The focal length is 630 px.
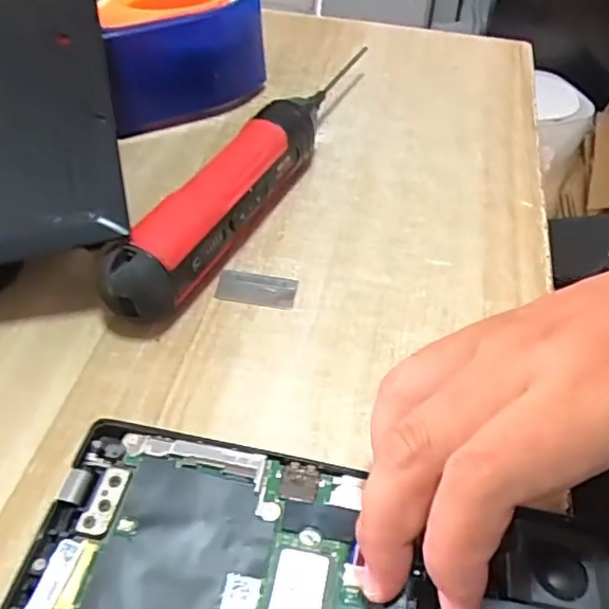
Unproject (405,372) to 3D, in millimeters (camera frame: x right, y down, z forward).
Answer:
(32, 22, 201)

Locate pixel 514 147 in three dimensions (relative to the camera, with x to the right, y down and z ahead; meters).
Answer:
(0.135, -0.101, 0.404)

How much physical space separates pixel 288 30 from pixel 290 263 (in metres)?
0.257

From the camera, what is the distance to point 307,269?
0.320m

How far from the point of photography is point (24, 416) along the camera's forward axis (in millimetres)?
256

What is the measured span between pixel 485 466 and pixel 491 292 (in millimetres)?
168

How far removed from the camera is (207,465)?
0.748 feet

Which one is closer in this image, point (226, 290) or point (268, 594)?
point (268, 594)

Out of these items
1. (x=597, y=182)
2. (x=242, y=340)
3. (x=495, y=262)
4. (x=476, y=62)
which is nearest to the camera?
(x=242, y=340)

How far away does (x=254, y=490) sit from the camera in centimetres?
22.3

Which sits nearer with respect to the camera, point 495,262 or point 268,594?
point 268,594

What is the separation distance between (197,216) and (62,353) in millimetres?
86

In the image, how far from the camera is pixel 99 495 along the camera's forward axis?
21.8cm

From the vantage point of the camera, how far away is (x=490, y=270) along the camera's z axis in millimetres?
325

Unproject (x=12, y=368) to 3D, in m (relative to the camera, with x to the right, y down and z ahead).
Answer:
(-0.126, 0.028, 0.270)

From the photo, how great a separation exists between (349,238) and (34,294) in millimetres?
160

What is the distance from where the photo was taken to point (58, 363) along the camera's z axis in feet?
0.901

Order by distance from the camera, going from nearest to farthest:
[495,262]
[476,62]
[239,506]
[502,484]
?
[502,484] < [239,506] < [495,262] < [476,62]

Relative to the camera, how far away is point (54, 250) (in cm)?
27.0

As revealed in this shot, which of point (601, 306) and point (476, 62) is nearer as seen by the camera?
point (601, 306)

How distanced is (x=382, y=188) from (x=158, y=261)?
0.154 metres

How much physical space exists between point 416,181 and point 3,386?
0.245 m

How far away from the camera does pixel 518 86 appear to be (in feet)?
1.502
